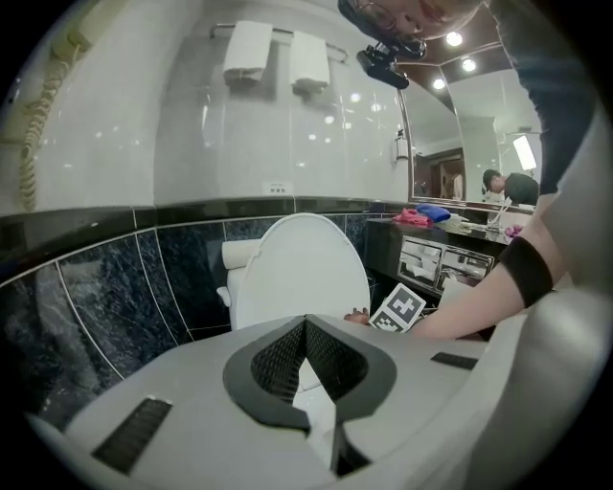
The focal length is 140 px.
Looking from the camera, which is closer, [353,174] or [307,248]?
[307,248]

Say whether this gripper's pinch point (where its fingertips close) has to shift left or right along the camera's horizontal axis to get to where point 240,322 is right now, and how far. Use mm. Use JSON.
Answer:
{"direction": "left", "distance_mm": 136}

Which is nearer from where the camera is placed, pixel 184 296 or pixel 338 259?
pixel 338 259

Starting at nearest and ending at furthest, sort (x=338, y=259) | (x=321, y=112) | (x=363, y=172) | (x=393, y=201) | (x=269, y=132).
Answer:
(x=338, y=259) → (x=269, y=132) → (x=321, y=112) → (x=363, y=172) → (x=393, y=201)

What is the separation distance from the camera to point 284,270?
12.42 inches

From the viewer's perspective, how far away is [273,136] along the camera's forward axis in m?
0.408

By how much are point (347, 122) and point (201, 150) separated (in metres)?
0.560

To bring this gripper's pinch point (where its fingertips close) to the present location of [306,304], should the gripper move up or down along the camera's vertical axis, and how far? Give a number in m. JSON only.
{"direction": "down", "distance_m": 0.099}

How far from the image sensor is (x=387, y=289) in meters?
0.823

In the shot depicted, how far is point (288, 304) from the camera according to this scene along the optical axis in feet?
1.073

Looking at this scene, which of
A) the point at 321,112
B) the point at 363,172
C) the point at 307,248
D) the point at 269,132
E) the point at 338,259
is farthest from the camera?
the point at 363,172

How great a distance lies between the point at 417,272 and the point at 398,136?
680 millimetres

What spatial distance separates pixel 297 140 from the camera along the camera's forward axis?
439 millimetres

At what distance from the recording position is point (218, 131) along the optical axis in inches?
13.46

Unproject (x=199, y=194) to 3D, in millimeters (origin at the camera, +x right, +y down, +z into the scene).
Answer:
(-312, -146, 369)

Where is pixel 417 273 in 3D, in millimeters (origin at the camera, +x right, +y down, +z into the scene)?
(384, 102, 415)

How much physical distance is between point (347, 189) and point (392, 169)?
0.331 metres

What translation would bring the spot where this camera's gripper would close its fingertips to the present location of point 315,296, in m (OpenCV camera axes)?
(0.021, 0.079, 0.241)

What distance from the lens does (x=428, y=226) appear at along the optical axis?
0.472 meters

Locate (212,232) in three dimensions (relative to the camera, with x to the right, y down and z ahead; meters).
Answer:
(-0.284, -0.035, 0.406)

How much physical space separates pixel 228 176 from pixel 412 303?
0.554m

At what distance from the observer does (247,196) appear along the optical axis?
0.425 m

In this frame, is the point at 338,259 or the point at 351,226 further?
the point at 351,226

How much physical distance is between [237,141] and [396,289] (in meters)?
0.571

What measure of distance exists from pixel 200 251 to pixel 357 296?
496 mm

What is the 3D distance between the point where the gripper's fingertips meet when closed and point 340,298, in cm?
30.9

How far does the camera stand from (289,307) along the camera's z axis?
12.93 inches
